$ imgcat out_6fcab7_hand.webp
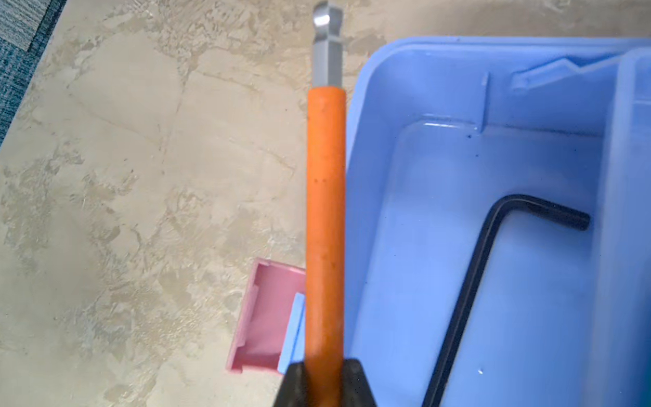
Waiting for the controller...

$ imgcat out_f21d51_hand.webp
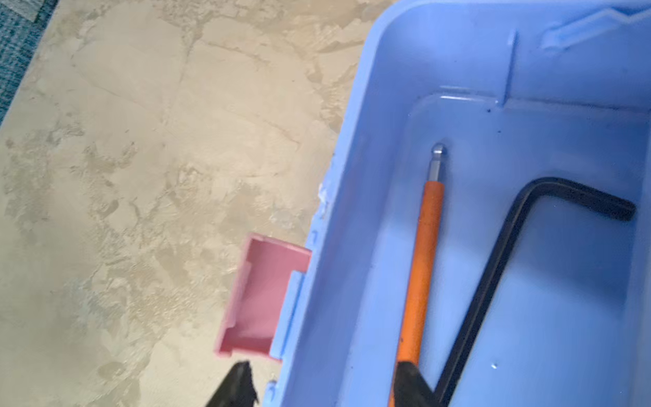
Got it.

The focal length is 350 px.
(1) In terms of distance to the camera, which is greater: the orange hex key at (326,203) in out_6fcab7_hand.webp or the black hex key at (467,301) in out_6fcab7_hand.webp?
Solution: black hex key
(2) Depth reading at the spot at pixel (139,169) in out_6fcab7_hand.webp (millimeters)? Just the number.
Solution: 317
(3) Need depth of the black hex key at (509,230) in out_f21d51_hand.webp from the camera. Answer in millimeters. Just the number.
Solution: 174
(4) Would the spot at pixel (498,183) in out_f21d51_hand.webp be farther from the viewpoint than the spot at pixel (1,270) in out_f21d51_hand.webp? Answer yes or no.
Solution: no
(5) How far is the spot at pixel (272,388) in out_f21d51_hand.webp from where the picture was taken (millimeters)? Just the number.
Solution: 137
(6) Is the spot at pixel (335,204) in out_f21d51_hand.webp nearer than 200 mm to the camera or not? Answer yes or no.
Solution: yes
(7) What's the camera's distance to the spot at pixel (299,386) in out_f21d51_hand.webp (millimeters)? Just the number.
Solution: 145
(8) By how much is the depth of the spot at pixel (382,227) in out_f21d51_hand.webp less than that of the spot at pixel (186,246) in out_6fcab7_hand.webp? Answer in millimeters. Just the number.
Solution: 78
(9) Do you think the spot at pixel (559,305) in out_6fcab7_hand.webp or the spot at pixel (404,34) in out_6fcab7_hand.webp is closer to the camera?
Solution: spot at pixel (559,305) in out_6fcab7_hand.webp
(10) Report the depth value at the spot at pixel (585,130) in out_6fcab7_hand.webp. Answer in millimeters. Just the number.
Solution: 185
